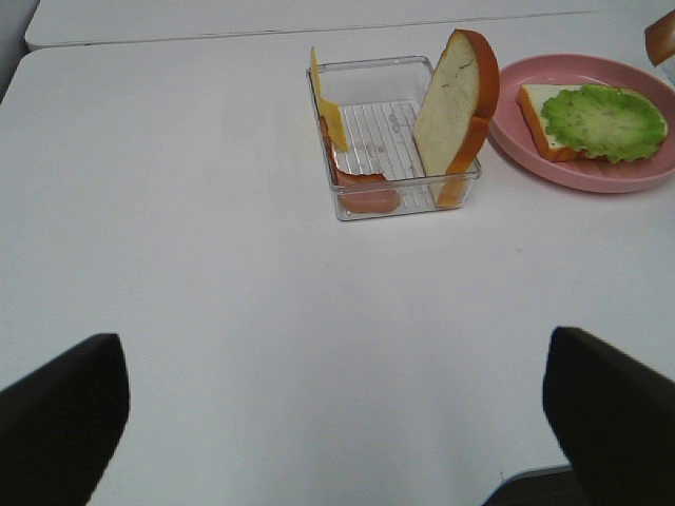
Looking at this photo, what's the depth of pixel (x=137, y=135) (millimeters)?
556 millimeters

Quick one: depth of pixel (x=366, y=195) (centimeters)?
46.0 centimeters

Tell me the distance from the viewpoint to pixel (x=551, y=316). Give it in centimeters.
41.6 centimeters

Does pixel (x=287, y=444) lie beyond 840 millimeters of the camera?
nope

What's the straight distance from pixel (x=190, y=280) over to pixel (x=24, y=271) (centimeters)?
13.9 centimeters

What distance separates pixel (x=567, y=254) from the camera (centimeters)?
45.7 centimeters

